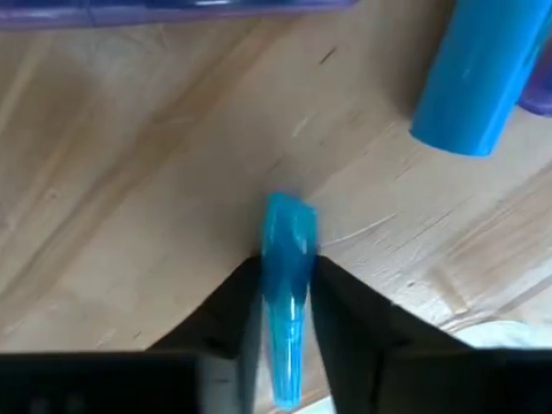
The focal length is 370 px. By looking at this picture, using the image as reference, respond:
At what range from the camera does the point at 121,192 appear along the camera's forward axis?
8.3 centimetres

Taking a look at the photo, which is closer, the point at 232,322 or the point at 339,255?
the point at 232,322

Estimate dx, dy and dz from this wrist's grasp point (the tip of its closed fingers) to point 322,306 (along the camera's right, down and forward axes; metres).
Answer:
(0.007, 0.005, -0.021)

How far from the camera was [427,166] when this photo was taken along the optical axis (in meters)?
0.095

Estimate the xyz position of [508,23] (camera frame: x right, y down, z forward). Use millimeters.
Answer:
(43, -34, 71)

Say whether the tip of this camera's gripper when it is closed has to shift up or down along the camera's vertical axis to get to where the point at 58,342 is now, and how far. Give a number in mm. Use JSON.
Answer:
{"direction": "down", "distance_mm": 19}

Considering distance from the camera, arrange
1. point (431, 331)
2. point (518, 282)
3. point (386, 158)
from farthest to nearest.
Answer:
point (518, 282), point (386, 158), point (431, 331)

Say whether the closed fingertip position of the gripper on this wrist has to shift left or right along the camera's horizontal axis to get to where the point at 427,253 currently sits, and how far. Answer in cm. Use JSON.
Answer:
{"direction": "right", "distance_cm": 3.9}

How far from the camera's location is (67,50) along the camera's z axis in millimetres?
68

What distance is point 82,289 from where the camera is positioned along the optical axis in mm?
93

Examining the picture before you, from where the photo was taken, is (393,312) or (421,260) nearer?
(393,312)

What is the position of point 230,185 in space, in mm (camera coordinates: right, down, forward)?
(-11, -5, 87)

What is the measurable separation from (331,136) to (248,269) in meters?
0.038

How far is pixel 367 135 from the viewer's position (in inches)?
3.46

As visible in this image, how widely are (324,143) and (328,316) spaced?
0.039 meters

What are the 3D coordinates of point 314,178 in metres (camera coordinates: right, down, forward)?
(0.009, -0.007, 0.091)

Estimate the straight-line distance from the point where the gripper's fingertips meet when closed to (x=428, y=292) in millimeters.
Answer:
43

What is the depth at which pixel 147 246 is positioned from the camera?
91 mm

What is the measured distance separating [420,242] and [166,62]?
0.080m

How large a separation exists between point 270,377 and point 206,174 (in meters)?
0.070

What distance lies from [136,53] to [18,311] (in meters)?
0.073

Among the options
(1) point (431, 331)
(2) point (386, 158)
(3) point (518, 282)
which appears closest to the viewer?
(1) point (431, 331)

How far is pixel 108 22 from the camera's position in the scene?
6.7 centimetres

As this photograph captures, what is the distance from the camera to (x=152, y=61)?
7.2 cm

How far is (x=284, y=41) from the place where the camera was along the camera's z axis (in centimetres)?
7.5

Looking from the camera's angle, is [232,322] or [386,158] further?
[386,158]

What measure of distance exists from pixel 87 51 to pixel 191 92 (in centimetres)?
2.1
